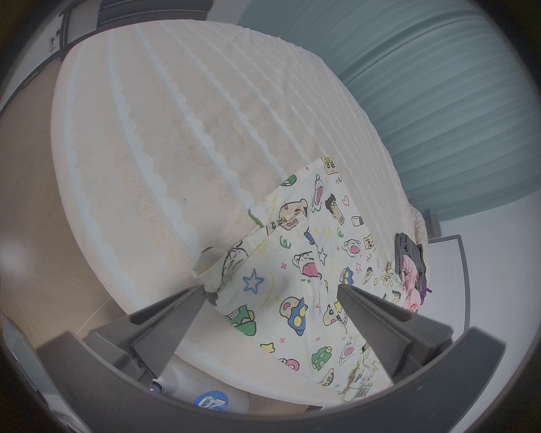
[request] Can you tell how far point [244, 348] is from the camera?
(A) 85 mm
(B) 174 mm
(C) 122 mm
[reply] (C)
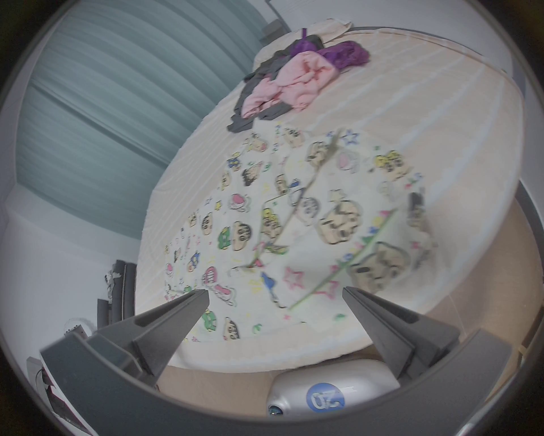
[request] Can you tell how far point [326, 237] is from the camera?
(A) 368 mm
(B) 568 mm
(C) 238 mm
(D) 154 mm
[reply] (D)
